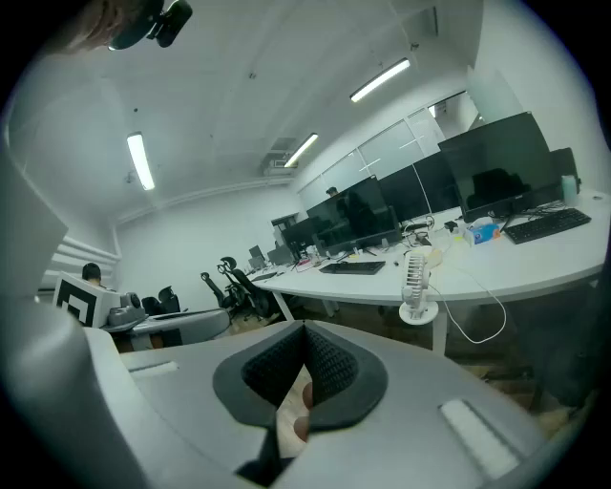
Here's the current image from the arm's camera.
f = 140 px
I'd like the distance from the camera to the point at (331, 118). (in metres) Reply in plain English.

Depth: 2.78 m.

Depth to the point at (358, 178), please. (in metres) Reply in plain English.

The camera is 3.08 m from the point at (358, 178).

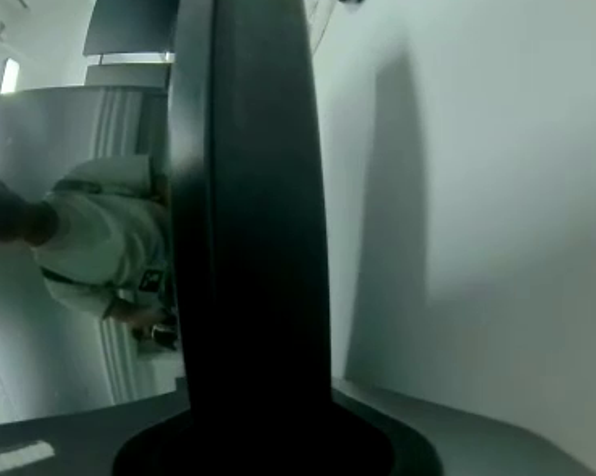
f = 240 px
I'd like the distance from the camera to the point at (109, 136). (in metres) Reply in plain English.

Depth: 2.04 m.

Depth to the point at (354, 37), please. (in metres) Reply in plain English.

The camera is 0.15 m from the point at (354, 37).

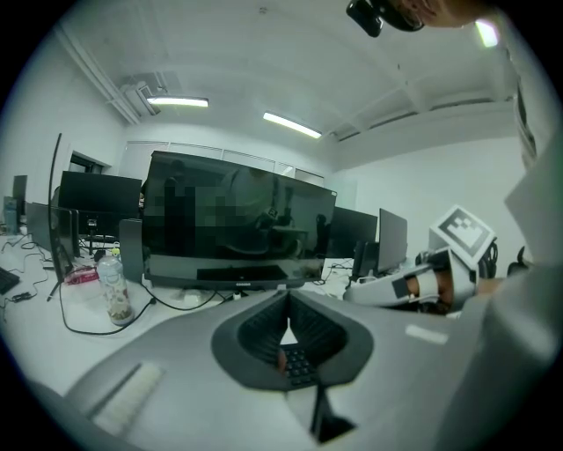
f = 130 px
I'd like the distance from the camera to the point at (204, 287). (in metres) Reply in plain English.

Depth: 0.43 m.

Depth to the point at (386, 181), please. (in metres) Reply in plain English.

The camera is 2.10 m from the point at (386, 181).

